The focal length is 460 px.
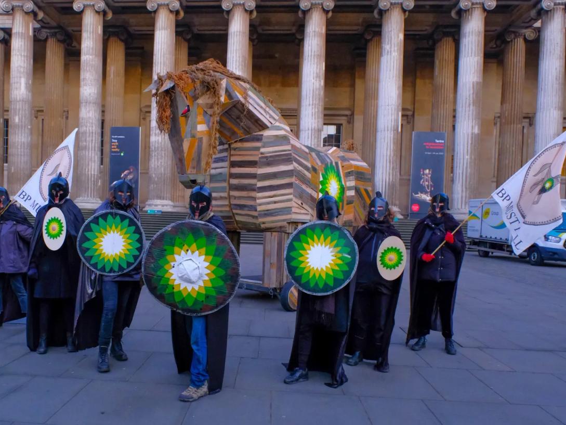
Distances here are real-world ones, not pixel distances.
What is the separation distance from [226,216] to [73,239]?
2.34 metres

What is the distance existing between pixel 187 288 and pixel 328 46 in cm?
2426

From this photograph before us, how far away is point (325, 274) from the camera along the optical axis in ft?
13.3

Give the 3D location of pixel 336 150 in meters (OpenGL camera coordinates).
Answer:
(1.04, 1.20, -8.89)

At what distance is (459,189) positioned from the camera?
19903 millimetres

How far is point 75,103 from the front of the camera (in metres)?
25.7

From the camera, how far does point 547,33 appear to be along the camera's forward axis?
19.9 m

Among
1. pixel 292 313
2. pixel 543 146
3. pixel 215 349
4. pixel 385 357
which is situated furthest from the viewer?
pixel 543 146

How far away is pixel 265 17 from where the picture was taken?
929 inches

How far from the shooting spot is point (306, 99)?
19774 millimetres

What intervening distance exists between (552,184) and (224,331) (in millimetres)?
3926

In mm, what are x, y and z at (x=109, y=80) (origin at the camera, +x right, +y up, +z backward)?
(-8868, 6761, -23175)

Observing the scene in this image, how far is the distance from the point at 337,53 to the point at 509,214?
72.6 ft

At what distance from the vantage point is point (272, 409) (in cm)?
365

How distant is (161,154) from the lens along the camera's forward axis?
20.4 meters

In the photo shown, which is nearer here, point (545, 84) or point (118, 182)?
point (118, 182)

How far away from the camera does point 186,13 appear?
23.0 metres

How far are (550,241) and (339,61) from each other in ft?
49.1

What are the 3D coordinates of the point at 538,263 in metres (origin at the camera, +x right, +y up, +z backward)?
(8.83, -1.78, -15.93)

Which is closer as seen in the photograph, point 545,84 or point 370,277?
point 370,277

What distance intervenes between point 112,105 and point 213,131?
2058 cm

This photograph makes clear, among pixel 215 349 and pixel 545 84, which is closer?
pixel 215 349

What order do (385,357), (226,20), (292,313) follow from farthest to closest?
(226,20) → (292,313) → (385,357)
